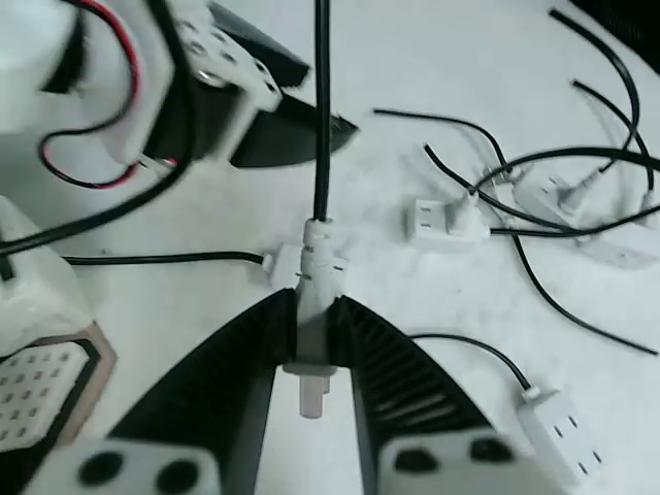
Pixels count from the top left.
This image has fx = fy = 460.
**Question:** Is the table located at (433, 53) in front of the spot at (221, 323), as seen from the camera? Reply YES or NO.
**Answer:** NO.

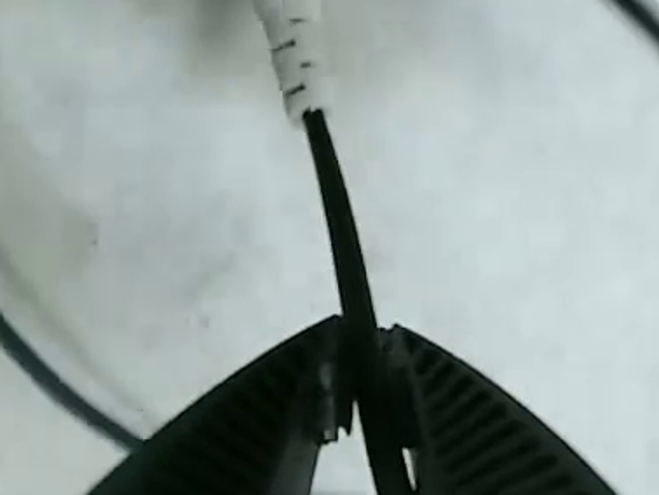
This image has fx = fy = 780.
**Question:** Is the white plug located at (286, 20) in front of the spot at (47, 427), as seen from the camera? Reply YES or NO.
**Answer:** YES.

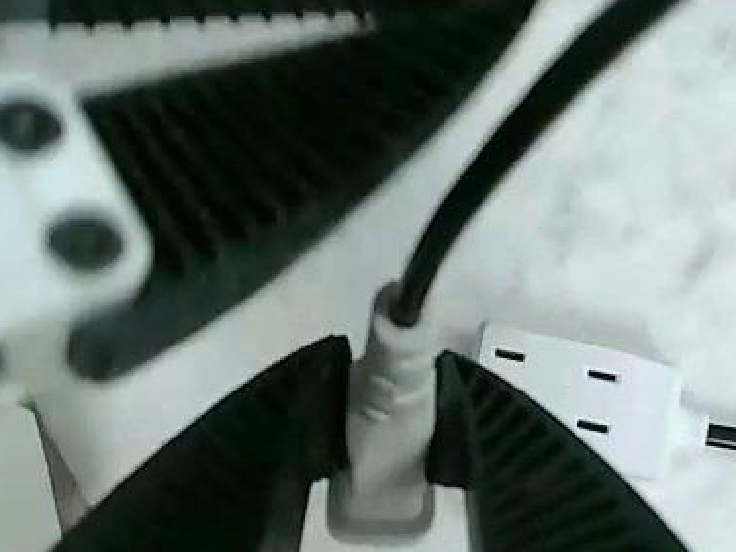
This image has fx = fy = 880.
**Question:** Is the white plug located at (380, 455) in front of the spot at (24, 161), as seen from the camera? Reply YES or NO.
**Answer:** NO.

